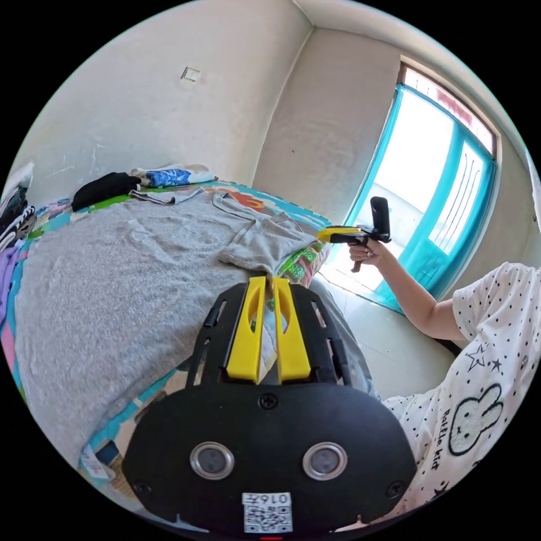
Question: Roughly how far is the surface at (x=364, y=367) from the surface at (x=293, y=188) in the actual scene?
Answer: 170.0 centimeters.

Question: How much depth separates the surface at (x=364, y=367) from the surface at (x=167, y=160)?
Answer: 36.5 centimeters.

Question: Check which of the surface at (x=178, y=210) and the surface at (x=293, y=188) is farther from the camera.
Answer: The surface at (x=293, y=188).

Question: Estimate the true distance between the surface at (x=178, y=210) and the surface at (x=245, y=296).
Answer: 40.3 centimeters.

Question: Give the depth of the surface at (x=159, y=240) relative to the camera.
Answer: 24.3 centimeters.

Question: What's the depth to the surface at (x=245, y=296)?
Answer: 10.0 centimeters.

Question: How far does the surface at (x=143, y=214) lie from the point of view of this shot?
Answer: 30.3 centimeters.

